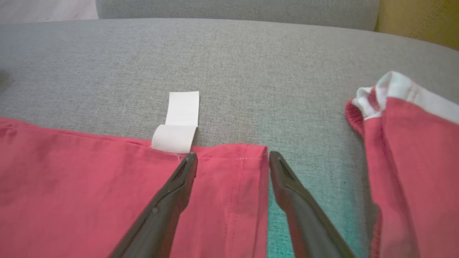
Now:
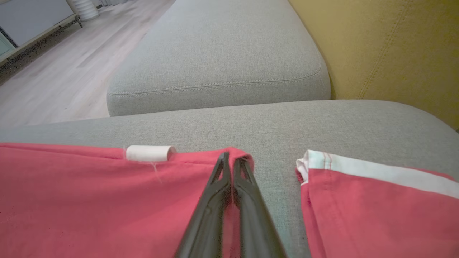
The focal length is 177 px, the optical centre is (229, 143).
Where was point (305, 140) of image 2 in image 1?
[356, 72]
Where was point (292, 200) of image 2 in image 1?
[335, 139]
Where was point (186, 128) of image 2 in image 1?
[202, 38]
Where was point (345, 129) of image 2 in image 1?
[403, 68]
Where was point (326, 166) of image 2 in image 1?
[409, 97]
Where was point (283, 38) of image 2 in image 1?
out of view
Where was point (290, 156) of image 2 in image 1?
[337, 88]
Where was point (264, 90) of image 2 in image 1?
[299, 8]
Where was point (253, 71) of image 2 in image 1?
out of view
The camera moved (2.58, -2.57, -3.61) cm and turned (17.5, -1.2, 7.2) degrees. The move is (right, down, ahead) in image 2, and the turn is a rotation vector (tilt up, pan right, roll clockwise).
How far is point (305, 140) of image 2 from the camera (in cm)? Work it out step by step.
Same point in image 1: (356, 72)
Lens distortion: small
Corrected for the turn = (356, 72) rotated by (-17.5, 1.2, -7.2) degrees = (345, 115)
Parallax in x = 345 − 305 = 40 px
Pixels from centre = 345 − 229 = 116 px
Depth = (focal length × move right − pixels from centre × move ahead) ÷ parallax = (177 × 2.58 − 116 × (-3.61)) ÷ 40 = (456.66 − (-418.76)) ÷ 40 = 875.42 ÷ 40 = 21.9 cm
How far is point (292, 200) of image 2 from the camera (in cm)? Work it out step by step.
Same point in image 1: (335, 139)
Lens distortion: small
Corrected for the turn = (335, 139) rotated by (-17.5, 1.2, -7.2) degrees = (345, 180)
Parallax in x = 345 − 292 = 53 px
Pixels from centre = 345 − 229 = 116 px
Depth = (focal length × move right − pixels from centre × move ahead) ÷ parallax = (177 × 2.58 − 116 × (-3.61)) ÷ 53 = (456.66 − (-418.76)) ÷ 53 = 875.42 ÷ 53 = 16.5 cm
